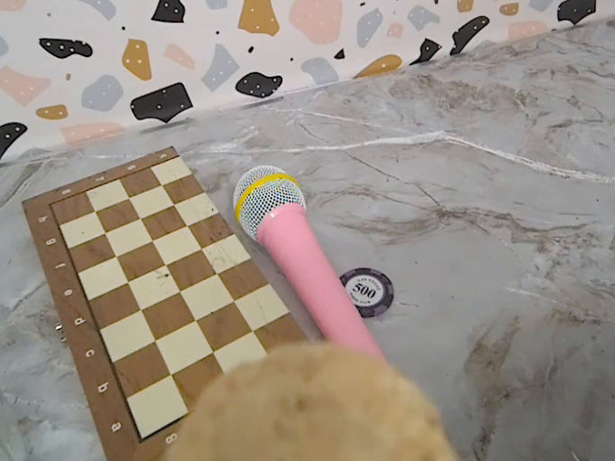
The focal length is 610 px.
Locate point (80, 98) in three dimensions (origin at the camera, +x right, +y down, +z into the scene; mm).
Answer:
(-210, -116, 560)

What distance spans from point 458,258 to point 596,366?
0.11m

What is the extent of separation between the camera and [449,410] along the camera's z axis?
358 mm

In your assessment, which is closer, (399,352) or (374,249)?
(399,352)

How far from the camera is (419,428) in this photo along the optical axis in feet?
0.24

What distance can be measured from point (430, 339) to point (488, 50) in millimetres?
385

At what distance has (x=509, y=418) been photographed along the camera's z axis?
35.3 cm

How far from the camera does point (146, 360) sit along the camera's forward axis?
14.08 inches

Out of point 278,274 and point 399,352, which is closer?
point 399,352

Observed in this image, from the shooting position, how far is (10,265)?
0.45 m

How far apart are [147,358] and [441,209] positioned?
241 millimetres

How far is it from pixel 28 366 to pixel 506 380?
294 millimetres

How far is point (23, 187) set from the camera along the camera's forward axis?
0.52m

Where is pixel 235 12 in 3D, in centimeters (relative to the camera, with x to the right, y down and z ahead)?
(-6.8, -19.4, 55.8)

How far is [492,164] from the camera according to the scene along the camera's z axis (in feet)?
1.66

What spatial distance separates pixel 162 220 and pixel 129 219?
0.080ft

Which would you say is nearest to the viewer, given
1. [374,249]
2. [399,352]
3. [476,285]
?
[399,352]

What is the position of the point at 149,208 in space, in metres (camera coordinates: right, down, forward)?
(-0.114, -0.016, 0.445)

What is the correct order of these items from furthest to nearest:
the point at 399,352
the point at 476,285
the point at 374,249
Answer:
the point at 374,249 > the point at 476,285 > the point at 399,352

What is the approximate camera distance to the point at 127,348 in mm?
363

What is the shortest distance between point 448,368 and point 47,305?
26.9cm

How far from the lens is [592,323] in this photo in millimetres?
394
